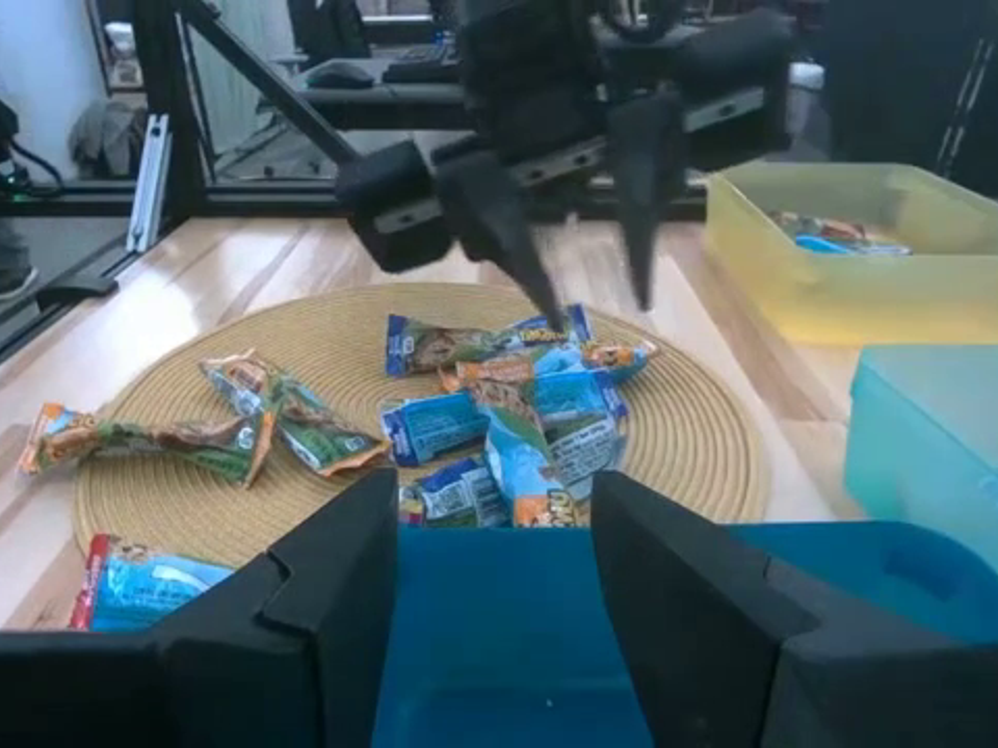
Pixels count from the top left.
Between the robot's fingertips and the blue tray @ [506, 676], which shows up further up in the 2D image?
The robot's fingertips.
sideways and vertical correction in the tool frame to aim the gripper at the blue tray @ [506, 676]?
Right 1.5 centimetres / down 12.5 centimetres.
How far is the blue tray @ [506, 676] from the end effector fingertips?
15.3 centimetres.
